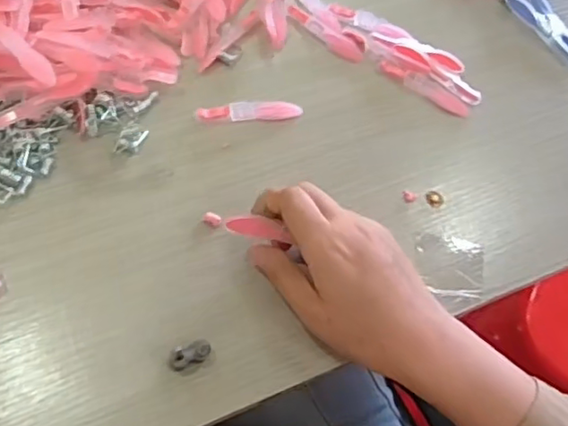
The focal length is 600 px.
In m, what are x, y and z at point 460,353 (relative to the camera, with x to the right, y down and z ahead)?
(0.095, 0.073, 0.348)

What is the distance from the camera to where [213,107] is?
0.44m

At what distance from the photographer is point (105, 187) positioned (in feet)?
1.36

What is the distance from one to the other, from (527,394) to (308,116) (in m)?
0.23

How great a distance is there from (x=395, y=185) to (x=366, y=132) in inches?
1.90

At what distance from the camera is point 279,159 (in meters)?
0.44

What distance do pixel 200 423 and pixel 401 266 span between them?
0.482 feet

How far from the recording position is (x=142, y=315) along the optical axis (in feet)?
1.25

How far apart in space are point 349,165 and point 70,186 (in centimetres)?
20.1

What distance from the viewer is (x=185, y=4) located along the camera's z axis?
0.46m

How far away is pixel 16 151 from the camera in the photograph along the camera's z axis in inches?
16.02

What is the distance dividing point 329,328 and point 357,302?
0.02 m

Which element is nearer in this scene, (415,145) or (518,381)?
(518,381)

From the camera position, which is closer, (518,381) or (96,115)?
(518,381)

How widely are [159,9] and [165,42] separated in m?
0.03

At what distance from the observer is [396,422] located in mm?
486

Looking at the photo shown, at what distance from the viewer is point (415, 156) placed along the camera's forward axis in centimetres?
44.9

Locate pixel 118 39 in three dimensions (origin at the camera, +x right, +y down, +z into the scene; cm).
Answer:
(-12.8, -13.5, 43.9)

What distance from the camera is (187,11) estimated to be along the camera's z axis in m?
0.46

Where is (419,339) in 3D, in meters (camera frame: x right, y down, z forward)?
(0.072, 0.065, 0.343)
